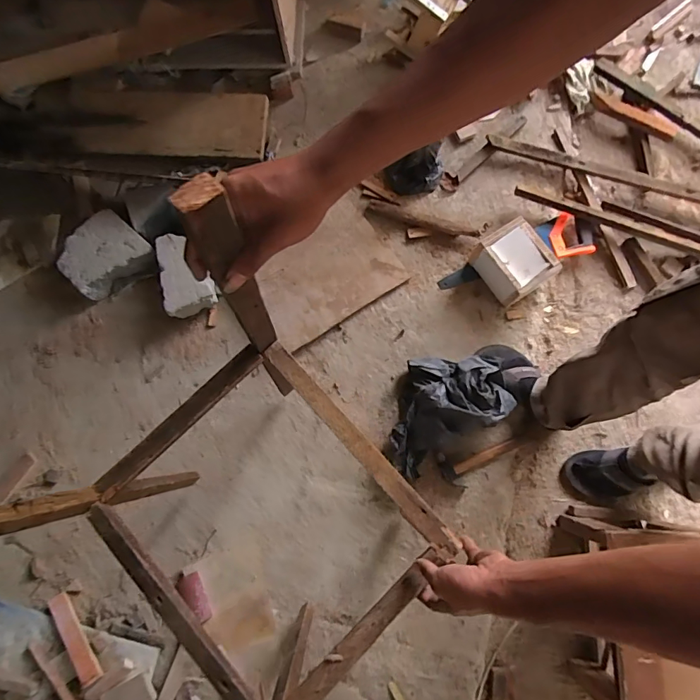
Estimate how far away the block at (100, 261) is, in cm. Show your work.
Opposite edges: (94, 213), (153, 274)
True size ≈ 21.7 cm
Apparent size = √((153 − 94)² + (274 − 213)²) = 85 px
Focal length ≈ 440 px
Distance = focal length × true size / apparent size = 440 × 21.7 / 85 = 112.3 cm
